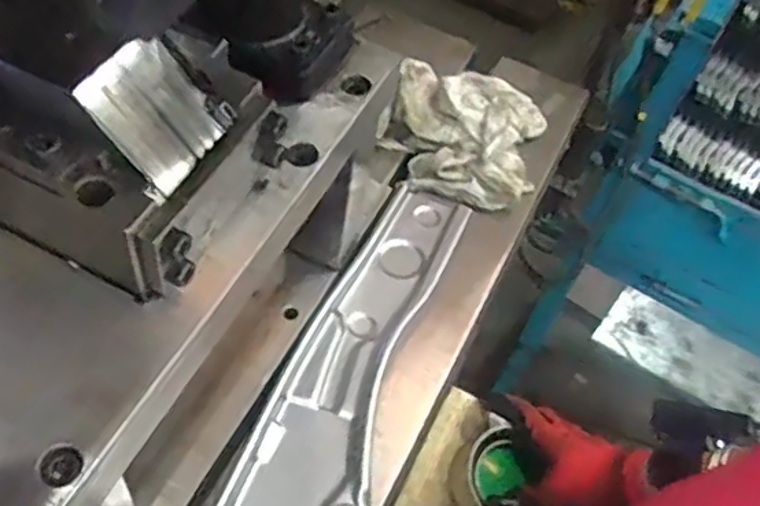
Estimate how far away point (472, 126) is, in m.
0.781
